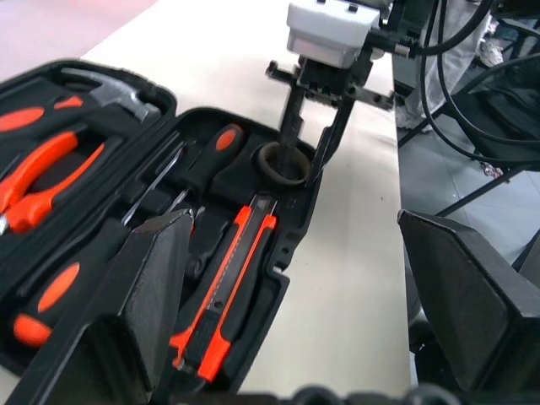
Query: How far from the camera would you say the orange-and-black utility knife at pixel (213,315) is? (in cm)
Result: 19.4 centimetres
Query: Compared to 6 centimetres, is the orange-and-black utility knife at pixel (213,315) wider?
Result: No
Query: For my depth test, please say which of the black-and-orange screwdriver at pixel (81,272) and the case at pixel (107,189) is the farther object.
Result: The case
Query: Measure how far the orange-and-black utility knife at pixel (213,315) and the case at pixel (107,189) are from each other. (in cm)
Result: 11.4 centimetres
